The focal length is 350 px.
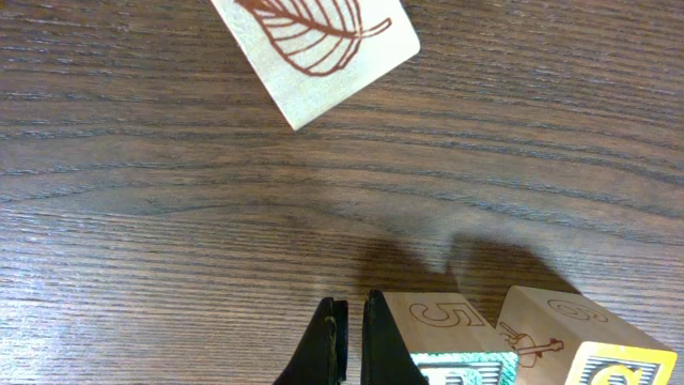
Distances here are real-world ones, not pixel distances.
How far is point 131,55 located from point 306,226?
66 mm

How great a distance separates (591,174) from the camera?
113 mm

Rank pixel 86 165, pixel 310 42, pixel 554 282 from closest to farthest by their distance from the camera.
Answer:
pixel 310 42 → pixel 86 165 → pixel 554 282

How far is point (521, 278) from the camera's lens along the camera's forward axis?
117mm

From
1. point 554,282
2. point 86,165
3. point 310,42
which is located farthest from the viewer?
point 554,282

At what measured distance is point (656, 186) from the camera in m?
0.117

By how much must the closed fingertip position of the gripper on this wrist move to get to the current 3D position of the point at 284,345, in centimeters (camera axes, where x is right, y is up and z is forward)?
(-1.8, -1.6, 1.7)

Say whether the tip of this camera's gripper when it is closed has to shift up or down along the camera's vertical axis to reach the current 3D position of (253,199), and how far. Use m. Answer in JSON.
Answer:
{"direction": "up", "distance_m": 0.032}

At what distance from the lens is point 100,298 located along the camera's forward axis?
0.102 metres

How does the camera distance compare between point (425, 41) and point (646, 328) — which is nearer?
point (425, 41)

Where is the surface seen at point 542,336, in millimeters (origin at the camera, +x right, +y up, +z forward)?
(58, -42, 99)

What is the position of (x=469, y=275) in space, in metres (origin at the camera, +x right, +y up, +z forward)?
(0.042, -0.027, 0.115)

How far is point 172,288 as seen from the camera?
0.104 metres

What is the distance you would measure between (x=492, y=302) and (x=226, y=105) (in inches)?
4.16

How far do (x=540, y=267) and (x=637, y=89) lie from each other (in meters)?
0.065

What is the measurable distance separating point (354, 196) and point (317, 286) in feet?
0.101

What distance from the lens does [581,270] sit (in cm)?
12.0

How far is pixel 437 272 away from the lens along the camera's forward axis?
4.46 inches

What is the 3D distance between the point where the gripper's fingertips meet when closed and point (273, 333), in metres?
0.029

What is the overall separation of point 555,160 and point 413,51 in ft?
0.232

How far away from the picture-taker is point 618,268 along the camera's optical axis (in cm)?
12.2

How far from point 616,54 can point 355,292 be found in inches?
4.33

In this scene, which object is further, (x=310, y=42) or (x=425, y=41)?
(x=425, y=41)

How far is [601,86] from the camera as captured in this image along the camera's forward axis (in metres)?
0.108

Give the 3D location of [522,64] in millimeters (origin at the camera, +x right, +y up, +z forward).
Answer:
(54, 38, 103)

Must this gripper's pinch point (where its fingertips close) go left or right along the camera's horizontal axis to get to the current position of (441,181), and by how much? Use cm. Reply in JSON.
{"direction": "right", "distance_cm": 3.2}

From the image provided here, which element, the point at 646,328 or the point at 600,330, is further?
the point at 646,328
